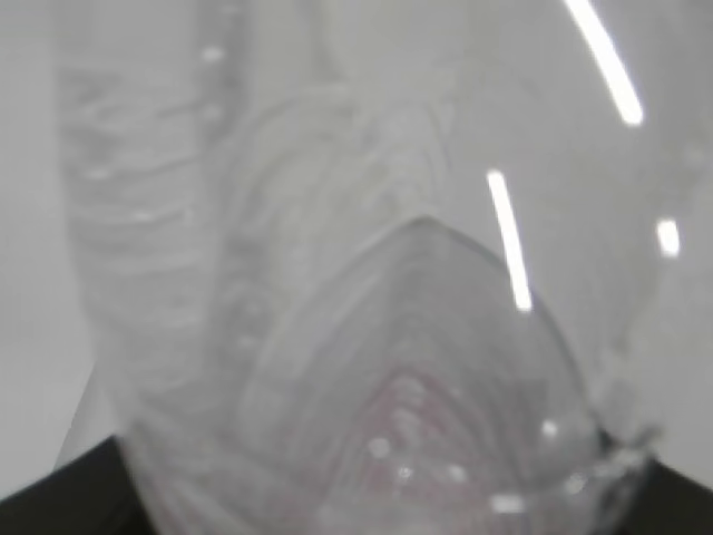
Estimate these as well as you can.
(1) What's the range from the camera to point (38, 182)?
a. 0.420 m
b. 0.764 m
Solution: a.
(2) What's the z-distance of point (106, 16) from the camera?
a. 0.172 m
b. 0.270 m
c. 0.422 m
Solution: c.
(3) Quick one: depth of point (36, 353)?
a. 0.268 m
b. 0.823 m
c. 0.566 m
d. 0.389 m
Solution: d.
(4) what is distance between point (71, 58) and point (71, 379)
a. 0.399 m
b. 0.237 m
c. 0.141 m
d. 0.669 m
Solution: b.
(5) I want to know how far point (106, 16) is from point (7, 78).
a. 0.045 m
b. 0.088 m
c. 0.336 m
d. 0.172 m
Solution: b.
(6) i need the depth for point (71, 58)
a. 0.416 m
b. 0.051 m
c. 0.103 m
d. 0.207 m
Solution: a.
